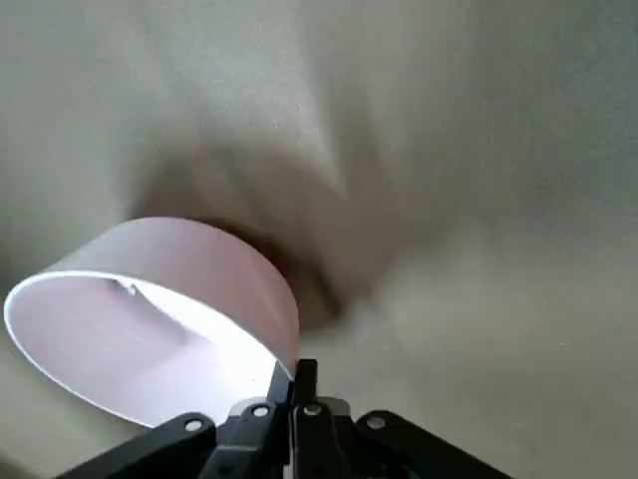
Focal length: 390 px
**Question:** From this vantage point, how far off is the tilted pink bowl near (149,318)?
**Answer:** 19.9 centimetres

**Question:** Guess how far the point at (9,279) is from the lens.
**Answer:** 23.5 centimetres

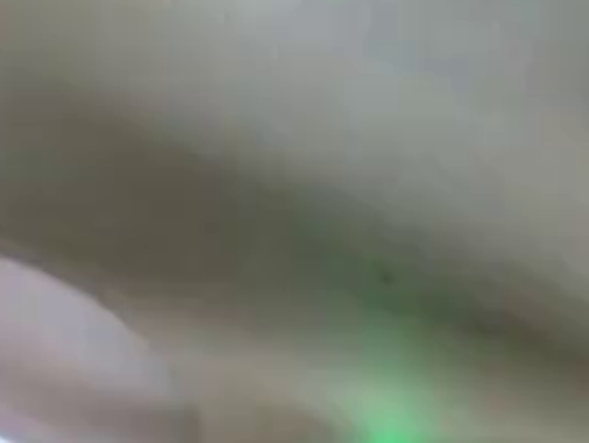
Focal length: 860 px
**Question:** From this vantage point, how far off is the point at (156,419)?
**Answer:** 15.2 centimetres

**Question:** Guess how far the tabletop near (432,23) is from the lens.
**Answer:** 31.8 centimetres

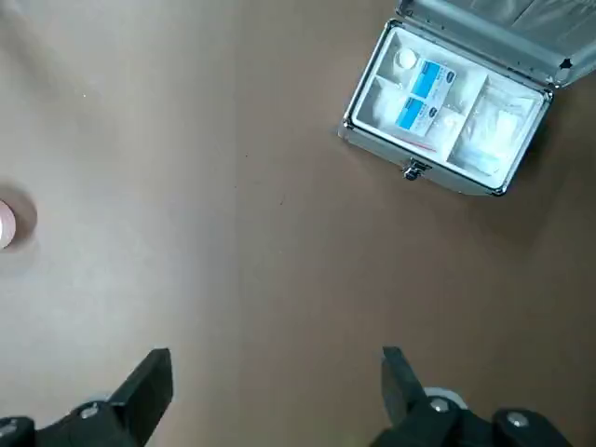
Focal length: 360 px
**Question:** From this vantage point, how far off is the open grey hinged case near (447,116)?
**Answer:** 50.4 centimetres

**Question:** Guess how far the point at (340,354) is from the lens.
**Answer:** 65.1 centimetres

